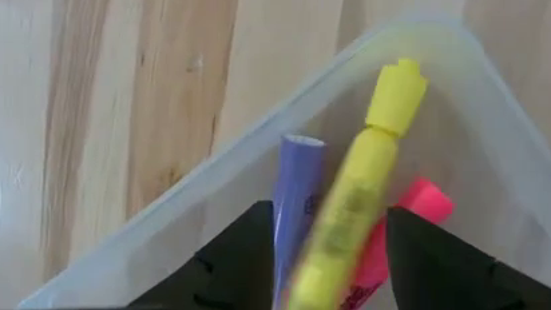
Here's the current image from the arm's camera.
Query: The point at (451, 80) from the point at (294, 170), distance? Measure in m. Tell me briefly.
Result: I get 0.073 meters.
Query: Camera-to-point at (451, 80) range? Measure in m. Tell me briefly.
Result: Approximately 0.172 meters.
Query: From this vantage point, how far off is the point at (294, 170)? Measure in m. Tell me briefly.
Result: I'd say 0.172 meters.
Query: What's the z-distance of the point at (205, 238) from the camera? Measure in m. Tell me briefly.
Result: The camera is 0.209 meters from the point at (205, 238).
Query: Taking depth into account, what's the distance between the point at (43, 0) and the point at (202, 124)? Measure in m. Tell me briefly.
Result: roughly 0.094 meters
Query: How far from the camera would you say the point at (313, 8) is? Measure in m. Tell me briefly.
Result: Close to 0.178 meters.
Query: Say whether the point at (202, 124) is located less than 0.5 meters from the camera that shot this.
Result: yes
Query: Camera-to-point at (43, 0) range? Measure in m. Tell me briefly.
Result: That's 0.202 meters.
